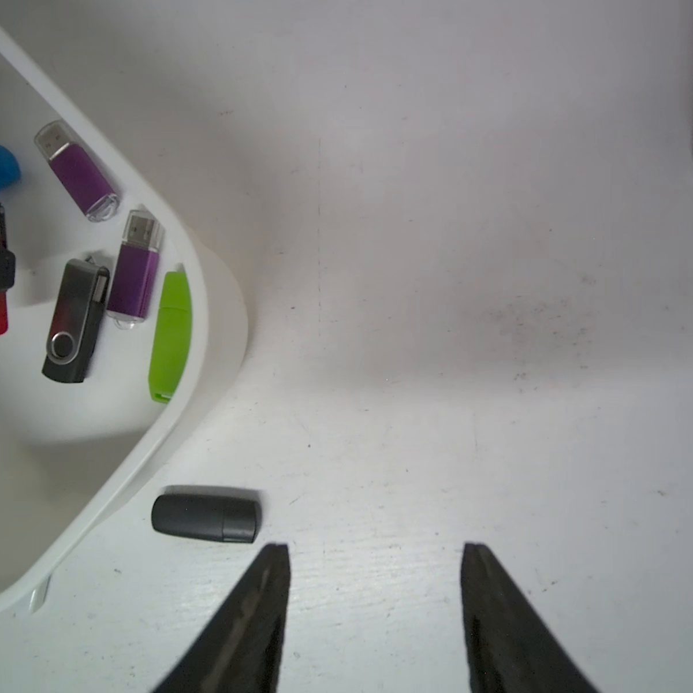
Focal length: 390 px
Closer to the TCP: the purple drive seen at 73,167 or the black flash drive seen at 81,299?

The black flash drive.

